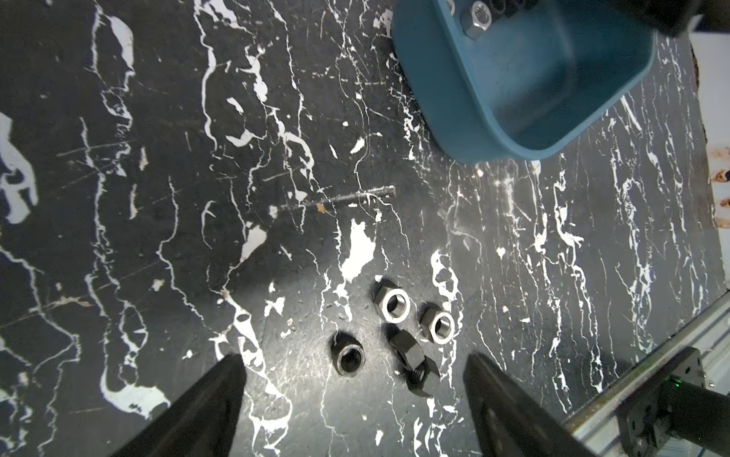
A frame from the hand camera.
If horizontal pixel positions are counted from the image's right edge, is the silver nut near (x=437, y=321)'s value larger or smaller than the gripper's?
Smaller.
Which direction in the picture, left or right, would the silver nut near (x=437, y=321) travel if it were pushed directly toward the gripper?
Left.
